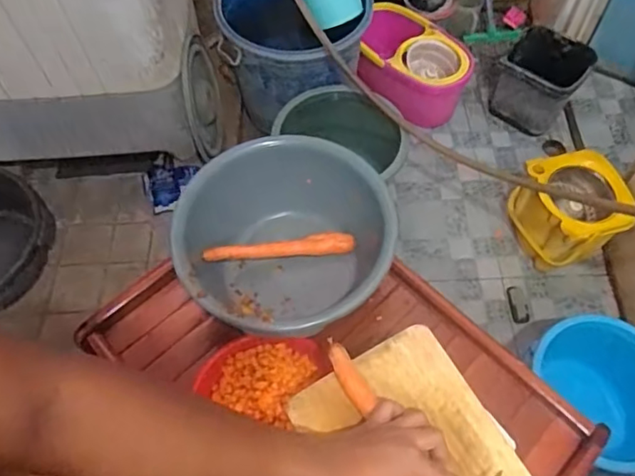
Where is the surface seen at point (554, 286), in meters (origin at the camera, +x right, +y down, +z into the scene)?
(0.657, 0.131, 1.502)

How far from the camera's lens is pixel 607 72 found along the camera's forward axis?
181.5cm

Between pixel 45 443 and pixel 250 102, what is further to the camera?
pixel 250 102

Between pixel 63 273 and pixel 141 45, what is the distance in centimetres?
69.3

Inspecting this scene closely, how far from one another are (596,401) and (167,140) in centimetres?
120.4

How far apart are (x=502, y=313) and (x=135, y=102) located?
1098 mm

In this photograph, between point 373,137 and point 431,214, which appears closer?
point 373,137

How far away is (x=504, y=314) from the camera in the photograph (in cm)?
147.2

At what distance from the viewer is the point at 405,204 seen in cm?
166.0

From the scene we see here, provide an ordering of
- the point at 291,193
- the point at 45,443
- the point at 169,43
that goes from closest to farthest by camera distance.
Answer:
the point at 45,443, the point at 291,193, the point at 169,43

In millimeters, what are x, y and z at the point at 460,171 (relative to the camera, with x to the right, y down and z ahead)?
(456, -212, 1714)

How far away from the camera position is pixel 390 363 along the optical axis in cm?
62.3

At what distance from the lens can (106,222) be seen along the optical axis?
5.380 ft

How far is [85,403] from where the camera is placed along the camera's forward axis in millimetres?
373

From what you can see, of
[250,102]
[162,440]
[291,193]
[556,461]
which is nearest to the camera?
[162,440]

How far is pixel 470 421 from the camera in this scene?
23.11 inches

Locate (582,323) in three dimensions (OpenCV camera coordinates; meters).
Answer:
(0.557, 0.178, 1.137)

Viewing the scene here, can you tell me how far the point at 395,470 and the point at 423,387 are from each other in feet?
0.404

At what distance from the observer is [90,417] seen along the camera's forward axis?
0.374 meters

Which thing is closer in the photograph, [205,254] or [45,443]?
[45,443]

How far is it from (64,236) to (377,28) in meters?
1.120

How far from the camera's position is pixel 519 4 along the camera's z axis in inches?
78.12

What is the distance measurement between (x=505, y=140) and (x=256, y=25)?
868 millimetres
